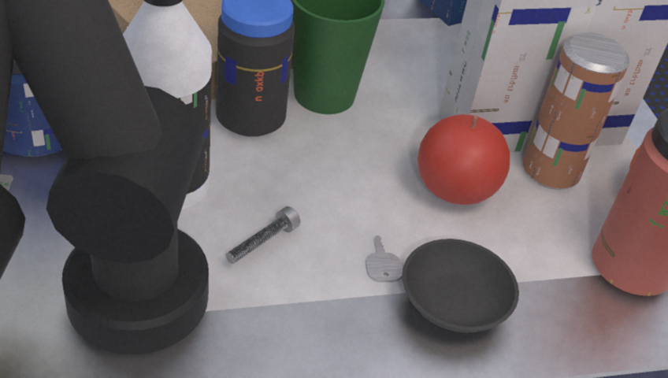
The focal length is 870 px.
Q1. distance camera the bowl at x=460, y=285
Measure in m.
A1. 0.669

Q2. Estimate how far the key at x=383, y=264 lies from the jar at x=254, y=64 in the physical scene. Measure in m.
A2. 0.194

Q3. Tell me how far into the scene the point at x=175, y=294 sits, measured from the camera. Measure in m.
A3. 0.593

